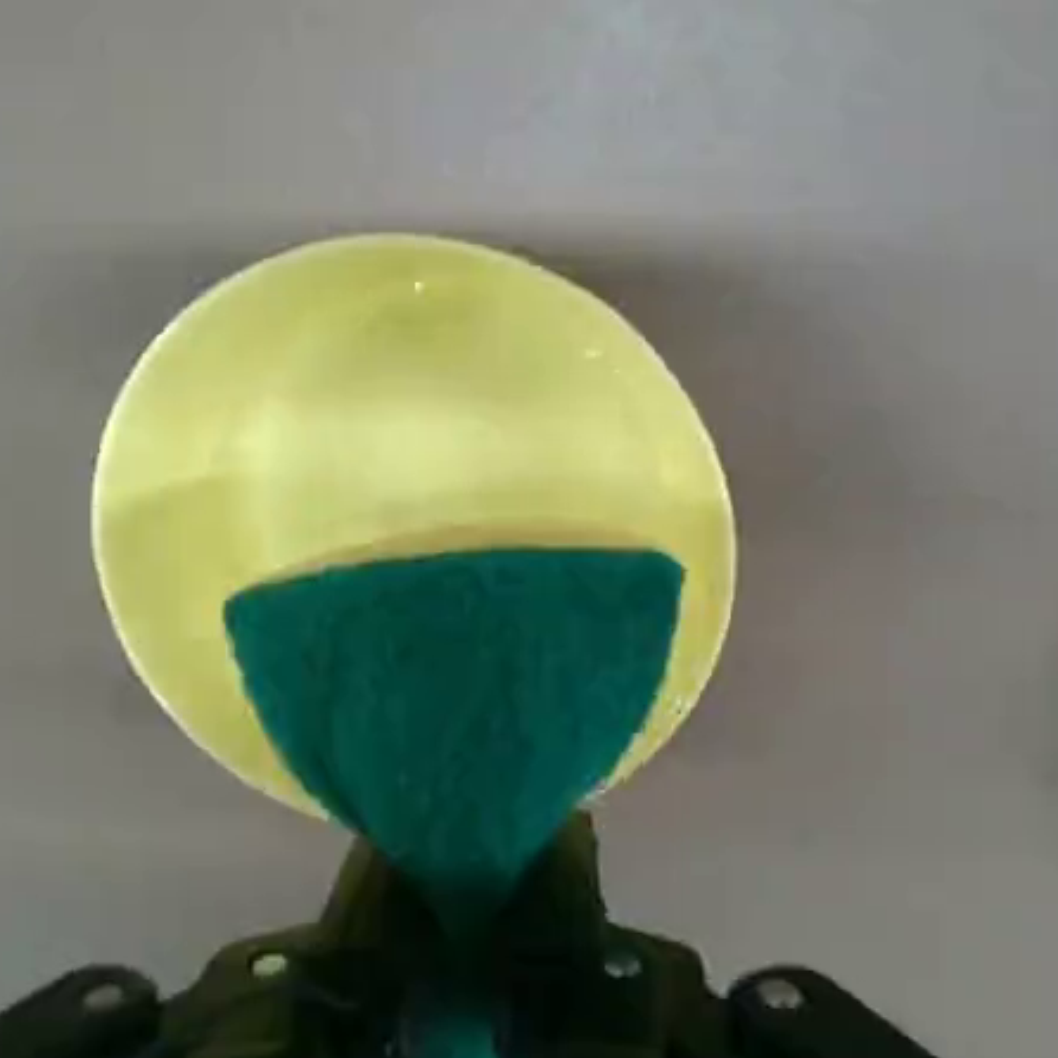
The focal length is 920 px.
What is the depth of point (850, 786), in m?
0.235
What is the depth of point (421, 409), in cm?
19.5
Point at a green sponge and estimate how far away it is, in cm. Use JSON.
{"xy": [447, 698], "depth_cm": 12.5}
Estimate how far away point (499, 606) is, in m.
0.127
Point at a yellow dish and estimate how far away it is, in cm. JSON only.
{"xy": [373, 394], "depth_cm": 19.4}
